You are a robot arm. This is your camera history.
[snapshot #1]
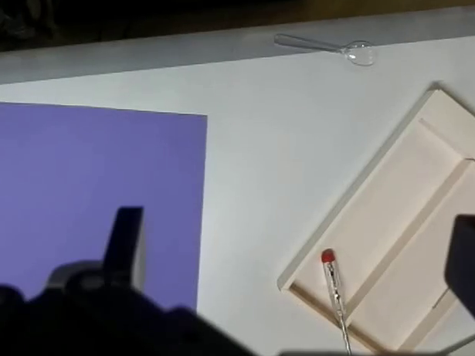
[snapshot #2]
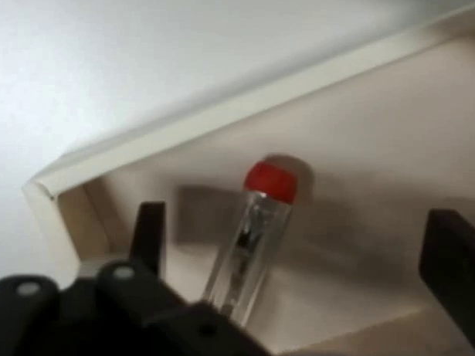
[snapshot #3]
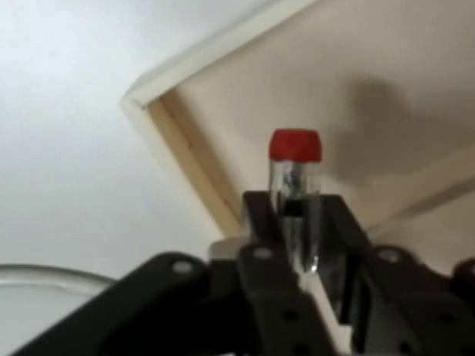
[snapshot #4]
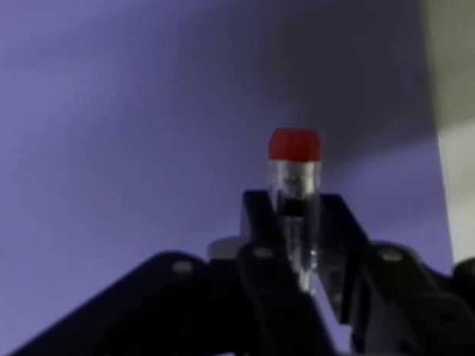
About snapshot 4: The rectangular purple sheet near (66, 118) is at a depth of 23.6 centimetres.
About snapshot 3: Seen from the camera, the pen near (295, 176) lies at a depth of 16.7 centimetres.
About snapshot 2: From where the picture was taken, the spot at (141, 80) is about 17.3 centimetres away.
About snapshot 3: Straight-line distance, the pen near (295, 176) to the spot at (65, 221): 12.0 centimetres.
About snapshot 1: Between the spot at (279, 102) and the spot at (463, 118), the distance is 21.9 centimetres.
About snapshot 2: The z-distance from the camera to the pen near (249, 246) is 17.8 centimetres.
